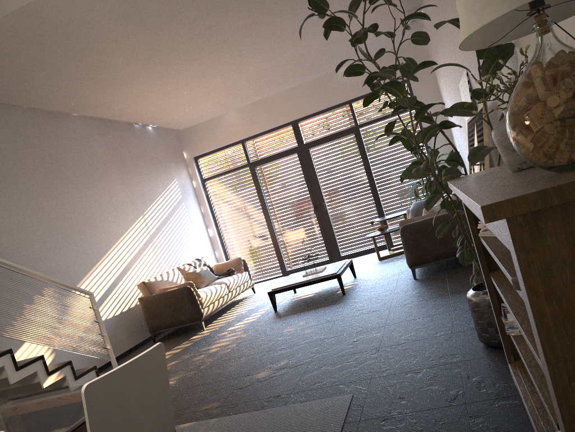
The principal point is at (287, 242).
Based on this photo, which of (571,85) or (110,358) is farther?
(110,358)

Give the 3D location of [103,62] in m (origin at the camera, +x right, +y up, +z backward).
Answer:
(-2.02, 1.98, -5.45)

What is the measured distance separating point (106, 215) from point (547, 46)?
7060mm

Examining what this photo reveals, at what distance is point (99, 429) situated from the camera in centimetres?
175

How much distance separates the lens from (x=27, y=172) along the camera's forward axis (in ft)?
20.3

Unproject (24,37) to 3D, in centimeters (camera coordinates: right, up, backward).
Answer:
(-232, 182, -439)

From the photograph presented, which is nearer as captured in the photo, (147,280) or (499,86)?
(499,86)

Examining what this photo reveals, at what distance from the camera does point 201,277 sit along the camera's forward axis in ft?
26.9

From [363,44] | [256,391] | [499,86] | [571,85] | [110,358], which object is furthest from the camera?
[363,44]

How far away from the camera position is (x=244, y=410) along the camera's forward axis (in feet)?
11.8

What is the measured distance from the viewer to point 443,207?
10.9 feet

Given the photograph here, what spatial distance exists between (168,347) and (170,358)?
0.68 m

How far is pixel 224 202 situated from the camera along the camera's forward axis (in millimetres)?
10452

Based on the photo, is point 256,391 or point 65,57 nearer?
point 256,391

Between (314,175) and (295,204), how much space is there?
0.71 meters

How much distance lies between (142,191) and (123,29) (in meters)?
3.97

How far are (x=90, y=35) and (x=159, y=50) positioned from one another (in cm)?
99

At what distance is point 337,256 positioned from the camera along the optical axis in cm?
988

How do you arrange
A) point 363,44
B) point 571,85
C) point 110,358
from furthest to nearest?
1. point 363,44
2. point 110,358
3. point 571,85

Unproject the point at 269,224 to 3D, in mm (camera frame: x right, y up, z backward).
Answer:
(-362, 393, -10166)

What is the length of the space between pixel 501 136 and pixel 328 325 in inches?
144

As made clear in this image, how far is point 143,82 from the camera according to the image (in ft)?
21.3

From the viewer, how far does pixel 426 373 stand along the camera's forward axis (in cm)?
325
